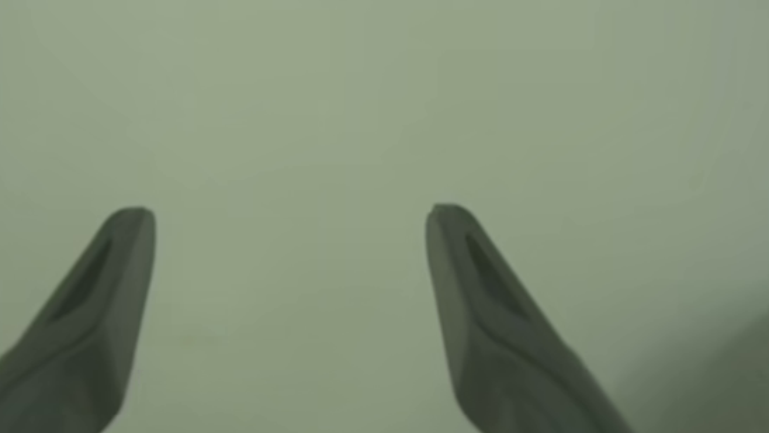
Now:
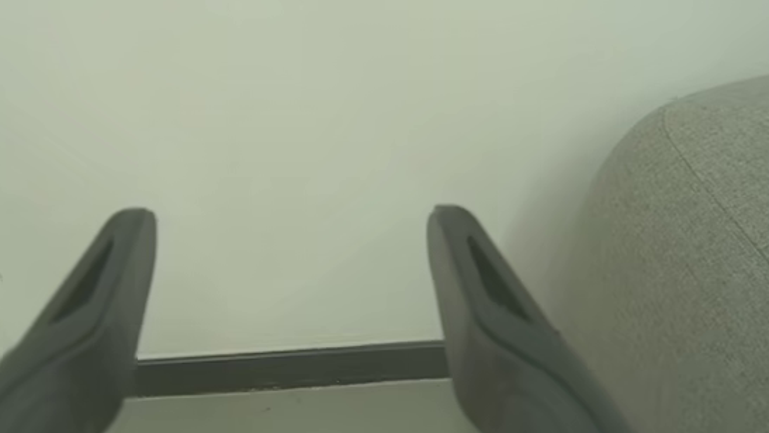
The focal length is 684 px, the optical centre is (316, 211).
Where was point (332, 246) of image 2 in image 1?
[417, 384]
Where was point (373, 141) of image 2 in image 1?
hidden
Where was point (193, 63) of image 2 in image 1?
[303, 189]
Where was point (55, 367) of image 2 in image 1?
on the gripper
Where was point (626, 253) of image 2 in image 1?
out of view
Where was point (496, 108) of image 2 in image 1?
[611, 272]
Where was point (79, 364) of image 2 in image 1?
on the gripper
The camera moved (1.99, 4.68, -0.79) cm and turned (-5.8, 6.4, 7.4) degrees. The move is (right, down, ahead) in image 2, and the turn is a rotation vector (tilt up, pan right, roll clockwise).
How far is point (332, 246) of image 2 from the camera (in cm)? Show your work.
In image 1: (417, 384)
Lens distortion: small
Without the rotation = (417, 384) rotated by (5.8, -6.4, -7.4) degrees = (355, 301)
Parallax in y = 301 - 246 = 55 px
Pixels from centre = 301 - 211 = 90 px
Depth = (focal length * move down - pixels from centre * move ahead) / parallax = (684 * 4.68 - 90 * (-0.79)) / 55 = (3201.12 - (-71.1)) / 55 = 3272.22 / 55 = 59.5 cm
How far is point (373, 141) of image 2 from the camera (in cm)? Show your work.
In image 1: hidden, so can't triangulate
Depth by eye ≈ 53.1 cm
